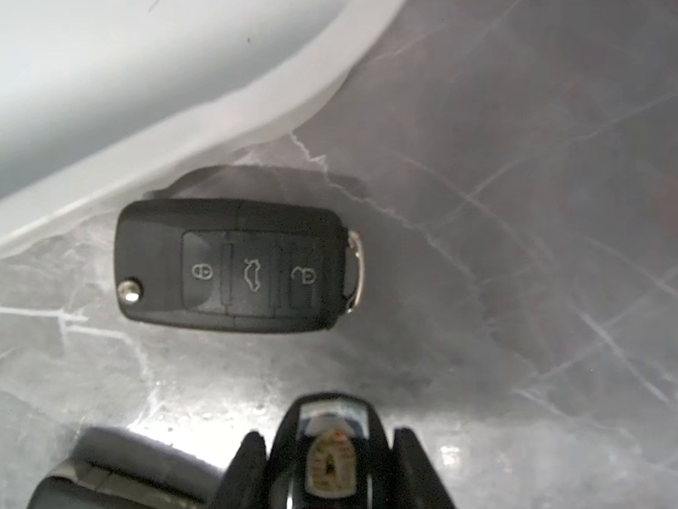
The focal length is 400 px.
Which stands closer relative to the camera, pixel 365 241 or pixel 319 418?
pixel 319 418

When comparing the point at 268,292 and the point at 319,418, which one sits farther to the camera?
the point at 268,292

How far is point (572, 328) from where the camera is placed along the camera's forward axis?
0.410 feet

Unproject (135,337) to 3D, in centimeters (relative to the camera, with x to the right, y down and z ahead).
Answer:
(-6.4, 2.4, 12.6)

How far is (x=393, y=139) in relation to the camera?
0.388 ft

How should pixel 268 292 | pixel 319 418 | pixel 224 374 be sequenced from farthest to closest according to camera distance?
1. pixel 224 374
2. pixel 268 292
3. pixel 319 418

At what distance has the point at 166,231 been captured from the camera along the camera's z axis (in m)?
0.105

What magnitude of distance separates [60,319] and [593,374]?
16.3 cm

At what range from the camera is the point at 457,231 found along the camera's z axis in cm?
12.2

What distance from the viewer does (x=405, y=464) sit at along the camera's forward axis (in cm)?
8.2

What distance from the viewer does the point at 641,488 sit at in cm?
13.1

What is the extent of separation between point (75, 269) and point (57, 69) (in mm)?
57

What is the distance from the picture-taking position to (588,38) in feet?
0.376

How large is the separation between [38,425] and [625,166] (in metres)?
0.195

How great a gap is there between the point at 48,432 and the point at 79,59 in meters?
0.110

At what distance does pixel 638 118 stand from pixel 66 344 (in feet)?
0.599

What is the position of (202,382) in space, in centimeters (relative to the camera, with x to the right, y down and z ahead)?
(-4.3, 3.7, 12.8)

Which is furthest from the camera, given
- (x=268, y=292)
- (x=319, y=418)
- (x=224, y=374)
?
(x=224, y=374)

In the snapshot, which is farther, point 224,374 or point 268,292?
point 224,374

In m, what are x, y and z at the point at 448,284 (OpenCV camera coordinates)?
(0.032, 0.008, 0.123)

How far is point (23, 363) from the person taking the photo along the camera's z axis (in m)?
0.127

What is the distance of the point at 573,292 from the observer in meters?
0.124
